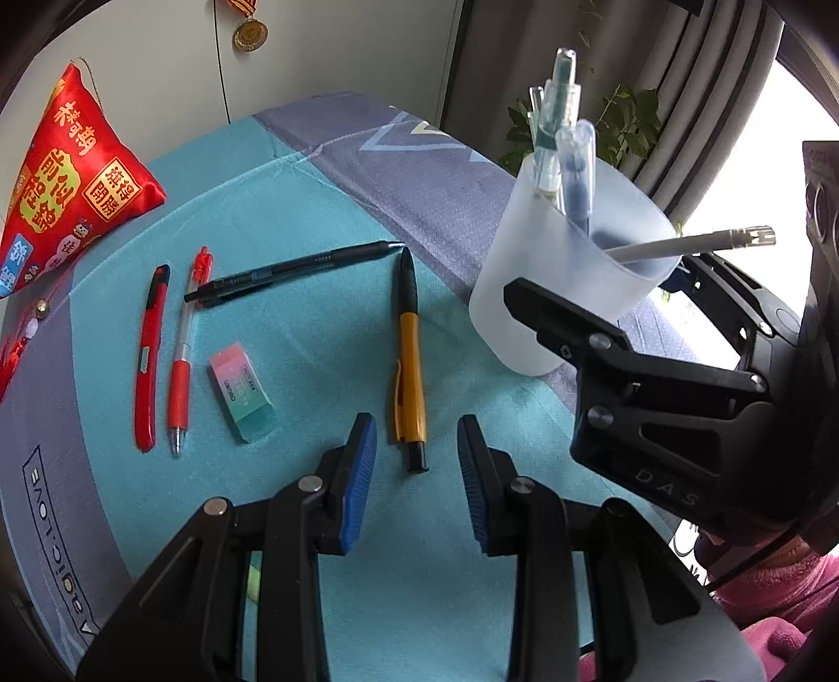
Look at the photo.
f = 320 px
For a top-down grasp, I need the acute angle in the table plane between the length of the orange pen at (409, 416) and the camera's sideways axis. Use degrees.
87°.
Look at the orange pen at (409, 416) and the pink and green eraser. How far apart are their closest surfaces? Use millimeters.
54 mm.
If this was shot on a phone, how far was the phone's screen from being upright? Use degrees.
60°.
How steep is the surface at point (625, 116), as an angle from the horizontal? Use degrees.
80°.
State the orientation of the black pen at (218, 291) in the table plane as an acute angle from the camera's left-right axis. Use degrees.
24°.
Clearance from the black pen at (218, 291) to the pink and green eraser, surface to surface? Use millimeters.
33 mm.
